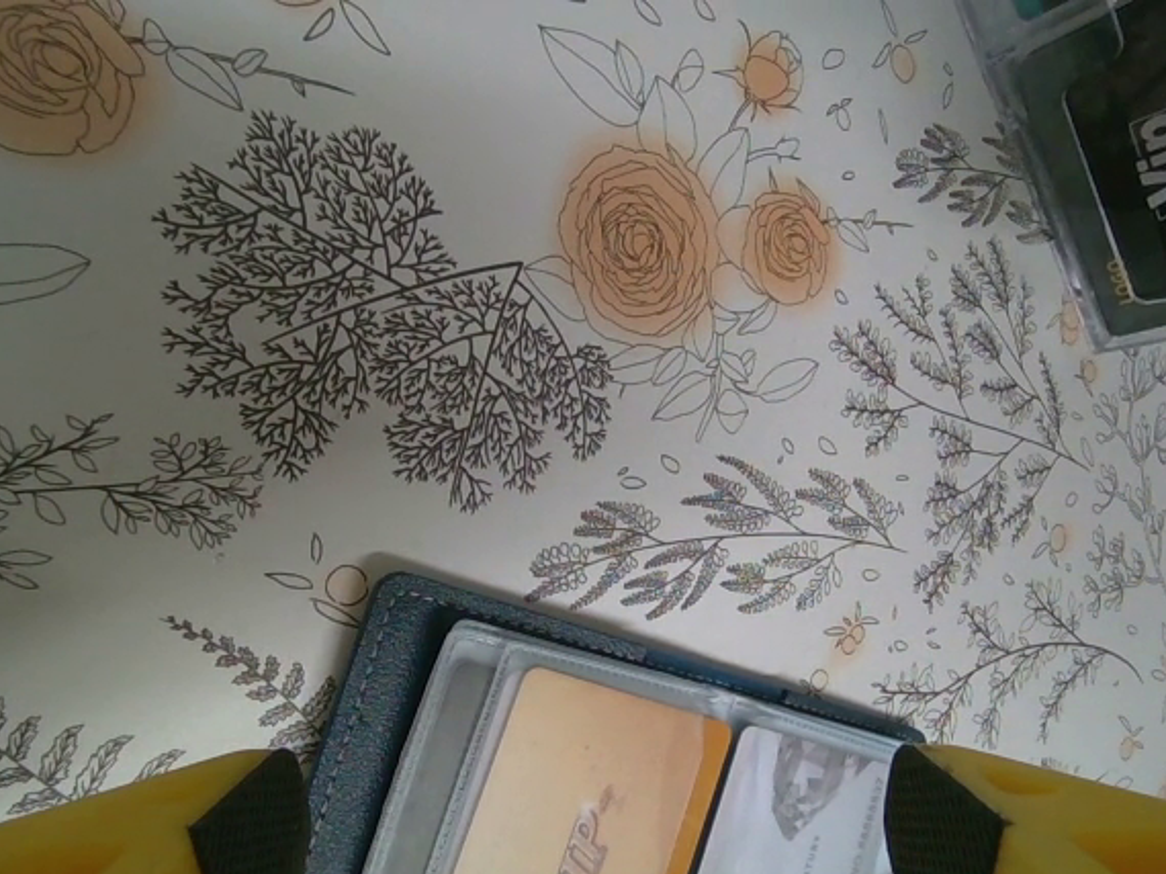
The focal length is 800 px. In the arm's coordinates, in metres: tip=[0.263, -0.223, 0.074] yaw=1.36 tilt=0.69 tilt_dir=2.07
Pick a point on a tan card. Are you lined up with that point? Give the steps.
Tan card: at (598, 793)
Going straight down, the gripper lands at: (437, 688)
Error right in the picture ≈ 0.032 m
Error up in the picture ≈ -0.025 m
Picture right, in the arm's axes = (cos(yaw), sin(yaw)) = (cos(1.36), sin(1.36)) = (0.209, 0.978)
Picture up, in the arm's axes = (-sin(yaw), cos(yaw)) = (-0.978, 0.209)
Move = error right × picture right + error up × picture up = 0.032 × (0.209, 0.978) + (-0.025) × (-0.978, 0.209) = (0.031, 0.026) m
Goal = tip + move = (0.263, -0.223) + (0.031, 0.026) = (0.294, -0.197) m
Length of the move = √(0.031² + 0.026²) = 0.040 m
Lined up (within 0.02 m)? 0.040 ≥ 0.02, so no
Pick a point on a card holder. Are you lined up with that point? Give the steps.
Card holder: at (416, 613)
Going straight down, the gripper lands at: (437, 688)
Error right in the picture ≈ -0.002 m
Error up in the picture ≈ 0.013 m
Picture right, in the arm's axes = (cos(yaw), sin(yaw)) = (cos(1.36), sin(1.36)) = (0.209, 0.978)
Picture up, in the arm's axes = (-sin(yaw), cos(yaw)) = (-0.978, 0.209)
Move = error right × picture right + error up × picture up = -0.002 × (0.209, 0.978) + 0.013 × (-0.978, 0.209) = (-0.013, 0.001) m
Goal = tip + move = (0.263, -0.223) + (-0.013, 0.001) = (0.250, -0.222) m
Length of the move = √((-0.013)² + 0.001²) = 0.013 m
Lined up (within 0.02 m)? 0.013 < 0.02, so yes
